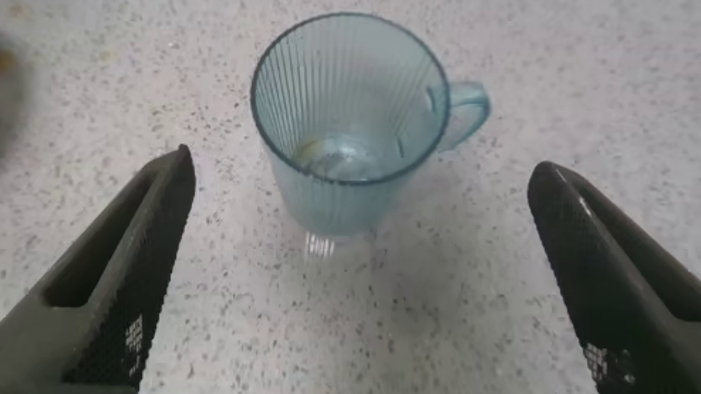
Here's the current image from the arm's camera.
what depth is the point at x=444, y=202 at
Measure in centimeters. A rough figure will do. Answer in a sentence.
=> The distance from the camera to the point at x=444, y=202 is 30 cm.
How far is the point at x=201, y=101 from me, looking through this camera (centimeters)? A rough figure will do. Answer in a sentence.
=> The point at x=201, y=101 is at a depth of 31 cm.
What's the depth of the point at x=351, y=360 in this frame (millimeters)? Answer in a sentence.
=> Along the camera's viewing axis, the point at x=351, y=360 is 262 mm out.
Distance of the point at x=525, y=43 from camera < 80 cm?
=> yep
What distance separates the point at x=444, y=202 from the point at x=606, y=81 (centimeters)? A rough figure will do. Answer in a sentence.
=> A string stretched from the point at x=444, y=202 to the point at x=606, y=81 would measure 16 cm.
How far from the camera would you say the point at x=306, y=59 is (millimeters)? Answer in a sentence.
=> The camera is separated from the point at x=306, y=59 by 224 mm.
